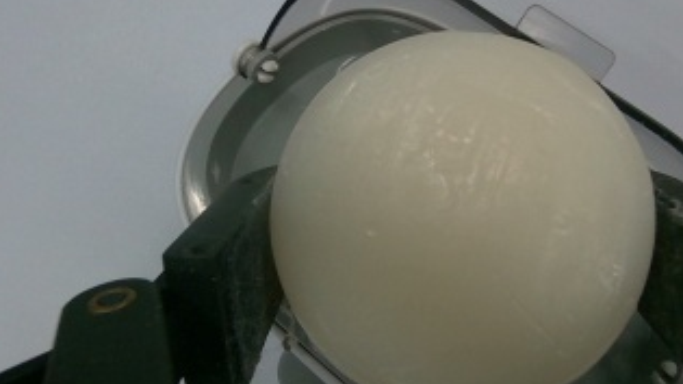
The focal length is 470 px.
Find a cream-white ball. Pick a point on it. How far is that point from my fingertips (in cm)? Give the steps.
Where the fingertips would meet: pixel (450, 198), depth ~ 11.2 cm
Cream-white ball: pixel (460, 222), depth ~ 7.0 cm
Forward = object depth - fingertip depth = 7.0 - 11.2 = -4.2 cm
Right of the fingertips ~ -0.2 cm
Down from the fingertips ~ 0.1 cm
Total distance = sqrt(forward**2 + right**2 + down**2) = sqrt((-4.2)**2 + (-0.2)**2 + 0.1**2) = 4.2 cm
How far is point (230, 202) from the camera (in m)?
0.081
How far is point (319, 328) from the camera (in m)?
0.079
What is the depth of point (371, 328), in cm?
7.5
